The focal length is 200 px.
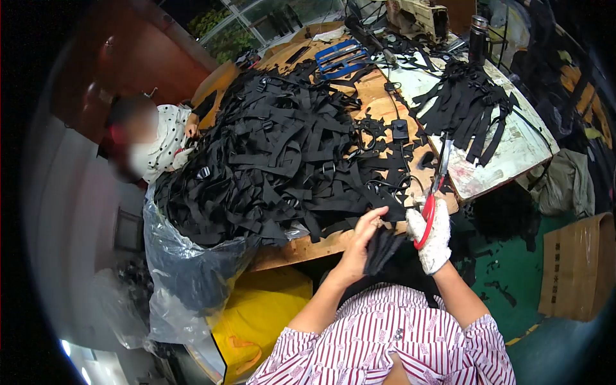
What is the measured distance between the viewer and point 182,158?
83.0 centimetres

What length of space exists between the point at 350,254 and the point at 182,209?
1.535 feet

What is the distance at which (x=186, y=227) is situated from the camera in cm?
44.2

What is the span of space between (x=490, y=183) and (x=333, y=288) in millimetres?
467

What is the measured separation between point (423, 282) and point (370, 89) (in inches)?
25.55

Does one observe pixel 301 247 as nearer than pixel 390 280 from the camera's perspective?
No

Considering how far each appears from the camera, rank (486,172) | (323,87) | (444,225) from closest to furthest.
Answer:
(444,225), (486,172), (323,87)

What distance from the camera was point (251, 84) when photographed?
2.031ft

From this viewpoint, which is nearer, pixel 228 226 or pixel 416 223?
pixel 416 223

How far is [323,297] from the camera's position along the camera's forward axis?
35.0 centimetres

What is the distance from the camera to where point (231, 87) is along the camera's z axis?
104.9cm

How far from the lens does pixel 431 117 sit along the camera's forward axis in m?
0.497

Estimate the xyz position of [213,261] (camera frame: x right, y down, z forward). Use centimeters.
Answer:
(-30.0, 17.1, 44.2)

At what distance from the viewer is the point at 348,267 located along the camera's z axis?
337 millimetres

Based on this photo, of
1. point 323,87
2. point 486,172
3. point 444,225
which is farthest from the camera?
point 323,87

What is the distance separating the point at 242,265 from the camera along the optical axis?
53.9 centimetres

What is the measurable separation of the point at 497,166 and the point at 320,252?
0.558 metres

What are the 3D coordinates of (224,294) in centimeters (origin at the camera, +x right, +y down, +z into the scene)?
(-32.5, 30.9, 51.2)

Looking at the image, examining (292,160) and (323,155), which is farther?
(323,155)

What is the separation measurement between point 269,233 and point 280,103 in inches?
15.38

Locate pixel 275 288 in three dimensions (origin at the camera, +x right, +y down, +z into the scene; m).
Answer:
(-0.267, 0.478, 0.928)

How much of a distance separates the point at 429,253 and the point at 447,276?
6.7 cm

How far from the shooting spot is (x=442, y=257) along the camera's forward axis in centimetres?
29.6
